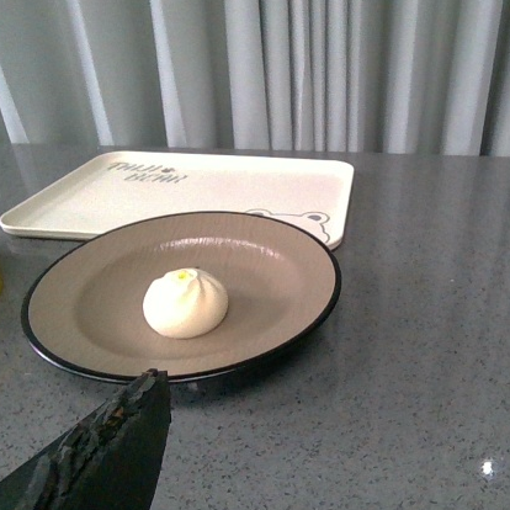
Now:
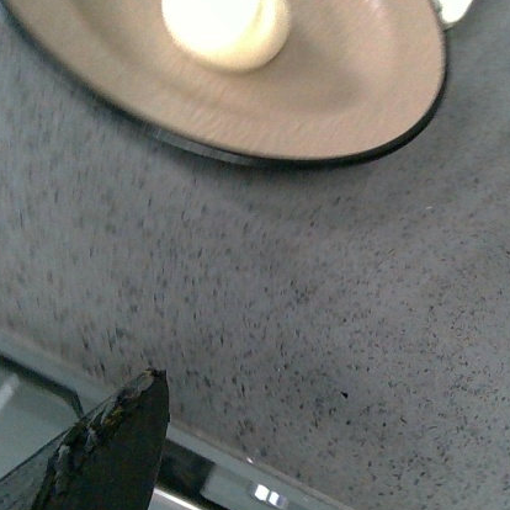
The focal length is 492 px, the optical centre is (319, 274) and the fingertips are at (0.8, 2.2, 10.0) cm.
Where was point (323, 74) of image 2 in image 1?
[261, 308]
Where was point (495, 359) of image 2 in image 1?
[485, 425]
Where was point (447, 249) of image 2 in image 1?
[407, 372]
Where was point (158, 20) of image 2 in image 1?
[147, 329]
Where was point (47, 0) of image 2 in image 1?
[69, 342]
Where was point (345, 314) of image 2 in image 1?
[350, 448]
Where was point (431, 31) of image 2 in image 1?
[318, 249]
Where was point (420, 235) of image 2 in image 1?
[382, 372]
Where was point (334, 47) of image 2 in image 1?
[263, 291]
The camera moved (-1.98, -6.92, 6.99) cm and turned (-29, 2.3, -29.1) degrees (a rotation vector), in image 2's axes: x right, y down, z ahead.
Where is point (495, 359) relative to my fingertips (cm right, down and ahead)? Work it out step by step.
Match in image 1: (485, 425)
Lens distortion: small
With the camera's turn undone = (485, 425) rotated by (29, -2.3, 29.1) degrees = (428, 233)
Shift in y = 233 - 359 = -126 px
Pixels from centre = 233 - 274 = -41 px
Depth = (focal length * move down - pixels from centre * move ahead) / shift = (492 * (-6.92) - (-41) * 6.99) / (-126) = (-3404.64 - (-286.59)) / (-126) = -3118.05 / (-126) = 24.7 cm
Right of the camera = (x - centre x) * depth / focal length = (495 - 319) * 24.7 / 492 = 8.8 cm
Down from the camera = (y - centre y) * depth / focal length = (359 - 274) * 24.7 / 492 = 4.3 cm
Offset = (right, down, depth) - fingertips = (8.8, 4.3, 24.7) - (0.8, 2.2, 10.0) = (8.0, 2.1, 14.7) cm
Would closing now pinch that exact spot? no
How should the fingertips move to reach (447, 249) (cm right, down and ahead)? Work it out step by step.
Match in image 1: (407, 372)
Lens distortion: small
With the camera's turn undone = (407, 372) rotated by (29, -2.3, 29.1) degrees = (392, 154)
Shift in y = 154 - 249 = -95 px
Pixels from centre = 154 - 274 = -120 px
Depth = (focal length * move down - pixels from centre * move ahead) / shift = (492 * (-6.92) - (-120) * 6.99) / (-95) = (-3404.64 - (-838.8)) / (-95) = -2565.84 / (-95) = 27.0 cm
Right of the camera = (x - centre x) * depth / focal length = (447 - 319) * 27.0 / 492 = 7.0 cm
Down from the camera = (y - centre y) * depth / focal length = (249 - 274) * 27.0 / 492 = -1.4 cm
Offset = (right, down, depth) - fingertips = (7.0, -1.4, 27.0) - (0.8, 2.2, 10.0) = (6.2, -3.6, 17.0) cm
Would closing now pinch that exact spot? no
